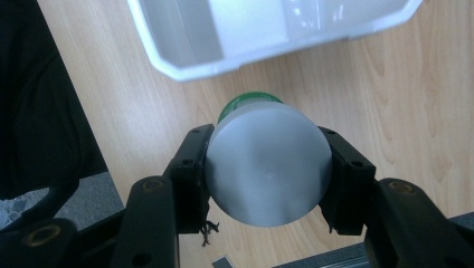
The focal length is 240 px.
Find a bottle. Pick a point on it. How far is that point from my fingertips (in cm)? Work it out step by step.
Where the fingertips would meet: pixel (255, 148), depth ≈ 11.2 cm
Bottle: pixel (268, 164), depth ≈ 7.9 cm
Forward = object depth - fingertip depth = 7.9 - 11.2 = -3.3 cm
Right of the fingertips ≈ 0.2 cm
Down from the fingertips ≈ 0.3 cm
Total distance = √(forward² + right² + down²) = √((-3.3)² + 0.2² + 0.3²) = 3.3 cm
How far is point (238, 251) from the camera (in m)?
0.333
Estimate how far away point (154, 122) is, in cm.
28.4
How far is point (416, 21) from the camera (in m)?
0.278
